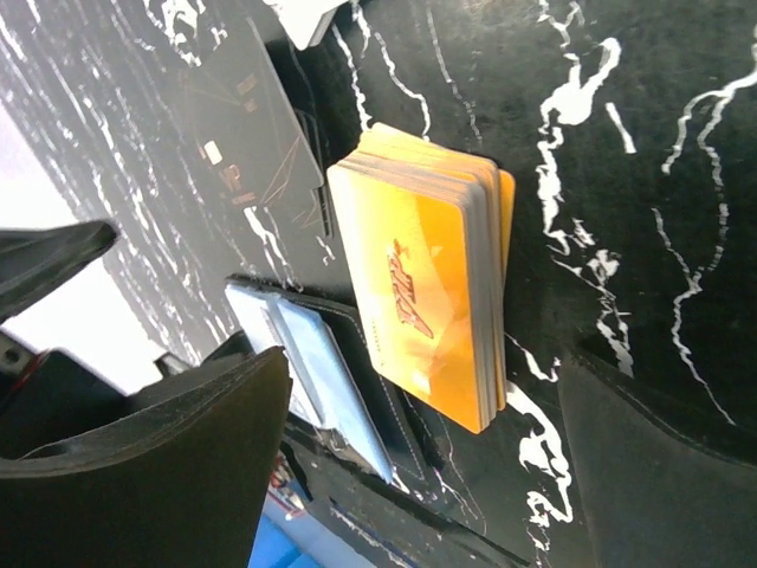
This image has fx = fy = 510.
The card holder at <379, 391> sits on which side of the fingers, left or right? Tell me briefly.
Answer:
For the card holder at <379, 391>, it's left.
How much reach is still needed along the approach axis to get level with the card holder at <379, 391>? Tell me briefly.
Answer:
The card holder at <379, 391> is 0.038 m ahead.
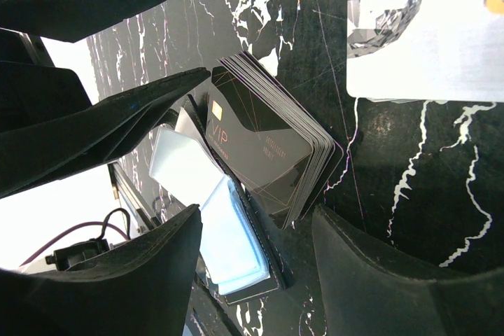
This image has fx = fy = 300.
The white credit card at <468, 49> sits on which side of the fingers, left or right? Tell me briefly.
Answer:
For the white credit card at <468, 49>, it's right.
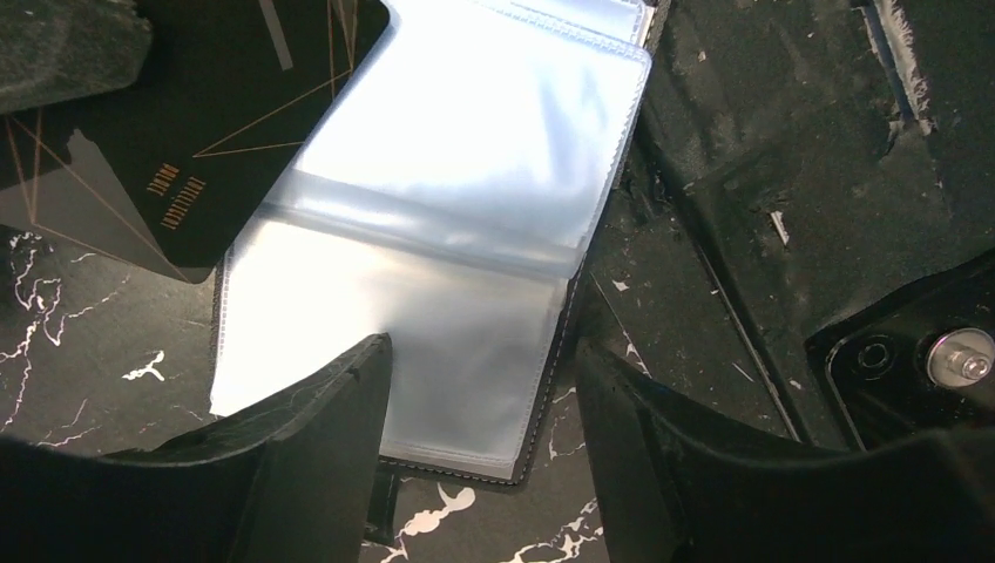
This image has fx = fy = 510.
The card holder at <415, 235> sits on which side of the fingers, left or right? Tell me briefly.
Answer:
For the card holder at <415, 235>, it's left.
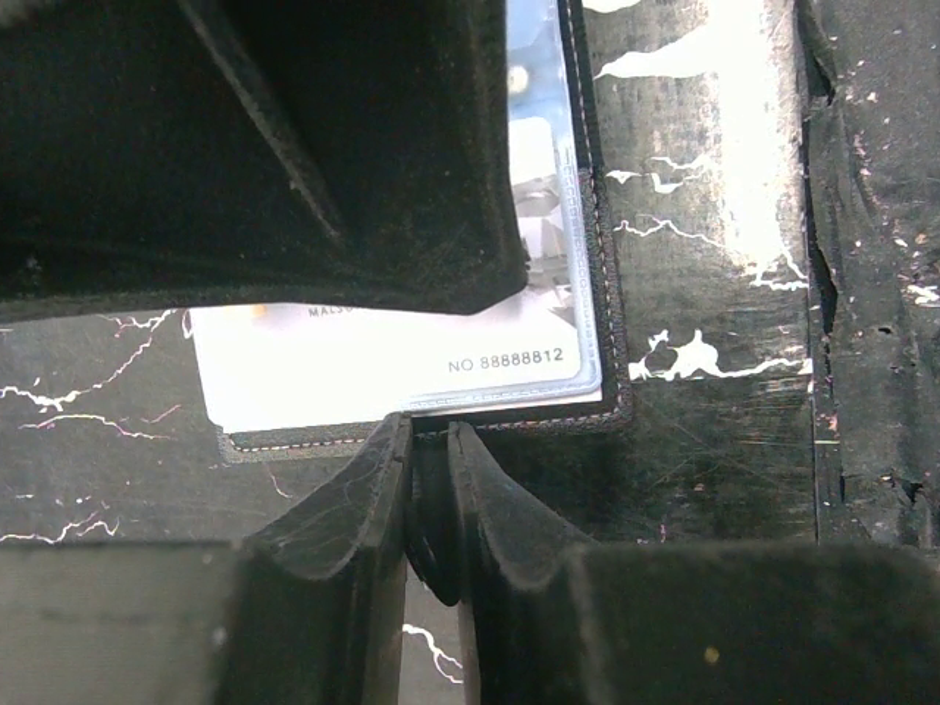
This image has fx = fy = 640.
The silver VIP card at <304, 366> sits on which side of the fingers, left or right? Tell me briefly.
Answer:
For the silver VIP card at <304, 366>, it's left.
